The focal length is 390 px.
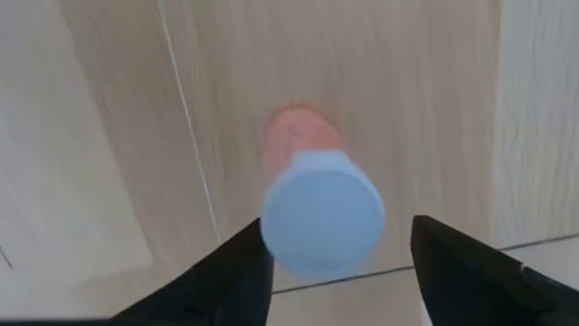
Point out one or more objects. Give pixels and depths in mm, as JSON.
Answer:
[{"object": "small pink bottle", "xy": [313, 198], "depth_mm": 82}]

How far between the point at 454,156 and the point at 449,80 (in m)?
0.029

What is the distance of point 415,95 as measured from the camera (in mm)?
136

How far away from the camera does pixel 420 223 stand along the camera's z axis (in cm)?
10.0

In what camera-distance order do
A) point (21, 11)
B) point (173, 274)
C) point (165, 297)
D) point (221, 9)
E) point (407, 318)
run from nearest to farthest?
point (165, 297) → point (221, 9) → point (21, 11) → point (173, 274) → point (407, 318)

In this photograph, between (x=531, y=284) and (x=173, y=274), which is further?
(x=173, y=274)

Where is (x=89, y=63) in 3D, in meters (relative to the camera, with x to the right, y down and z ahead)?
(-0.084, -0.042, 0.170)

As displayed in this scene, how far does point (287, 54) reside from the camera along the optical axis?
0.129m

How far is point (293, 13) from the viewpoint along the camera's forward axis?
12.5 centimetres

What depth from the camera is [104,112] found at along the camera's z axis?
0.178m

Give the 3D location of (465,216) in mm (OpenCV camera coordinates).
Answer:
(71, 22, 156)

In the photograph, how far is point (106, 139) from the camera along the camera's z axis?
183 millimetres

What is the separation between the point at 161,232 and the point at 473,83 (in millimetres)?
159

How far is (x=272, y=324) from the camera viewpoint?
229 millimetres

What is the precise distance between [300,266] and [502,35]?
106 mm

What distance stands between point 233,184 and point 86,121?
8.2 centimetres

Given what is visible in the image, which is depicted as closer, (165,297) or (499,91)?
(165,297)

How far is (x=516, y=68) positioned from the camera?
5.31 inches
